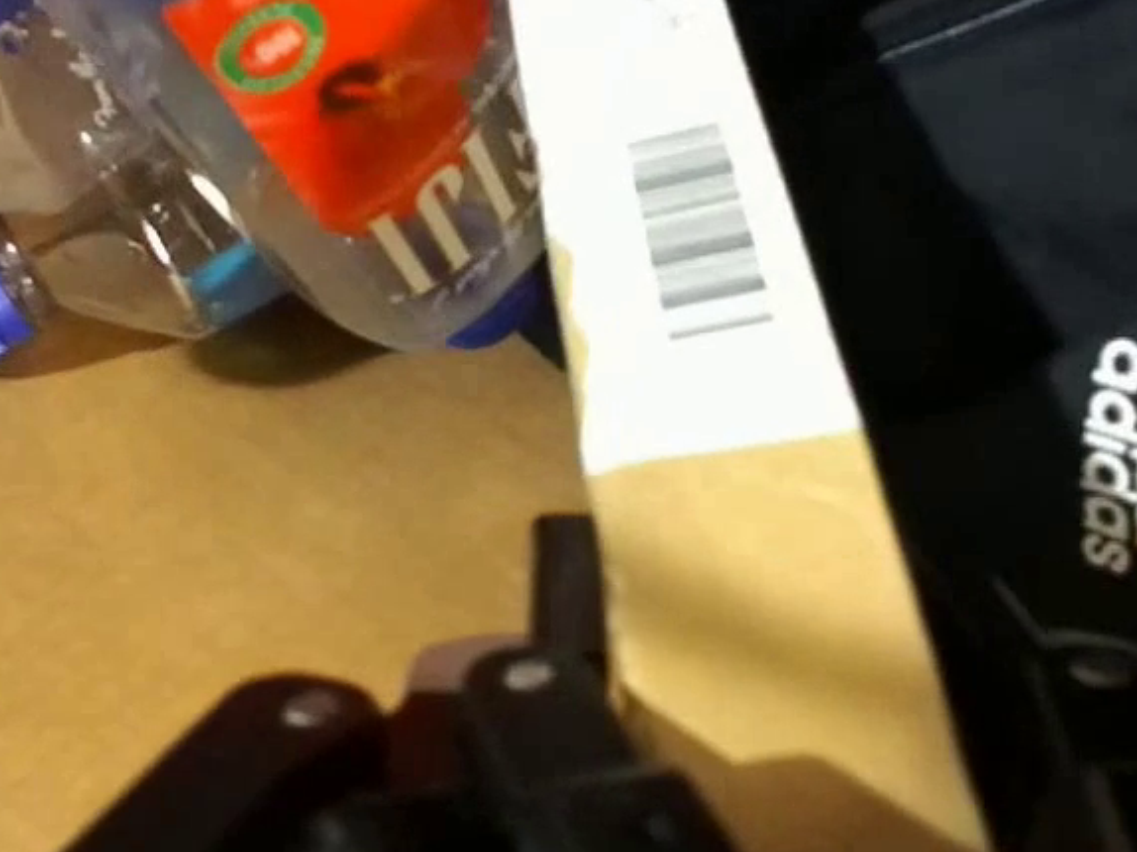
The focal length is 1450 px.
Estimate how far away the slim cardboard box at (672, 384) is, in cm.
15.0
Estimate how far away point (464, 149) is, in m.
0.237
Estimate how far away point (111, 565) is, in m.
0.301
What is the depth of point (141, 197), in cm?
30.6
